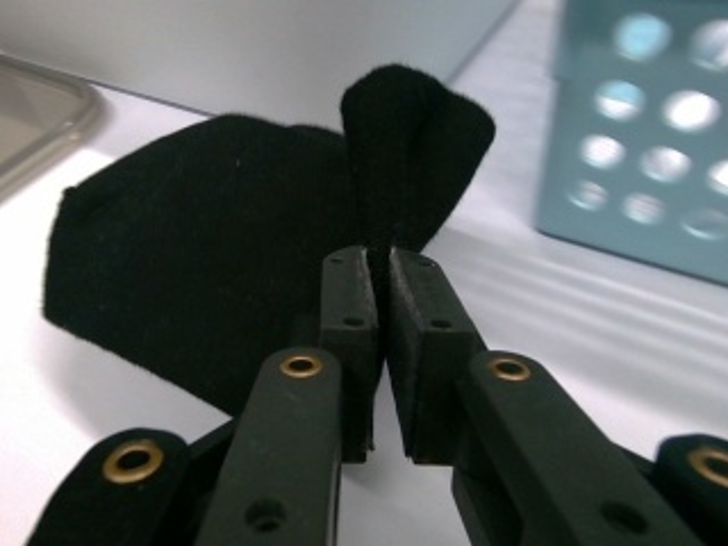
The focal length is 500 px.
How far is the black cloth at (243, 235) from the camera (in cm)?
16.4
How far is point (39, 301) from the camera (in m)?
0.17
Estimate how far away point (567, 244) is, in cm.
16.1
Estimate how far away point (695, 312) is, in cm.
13.9
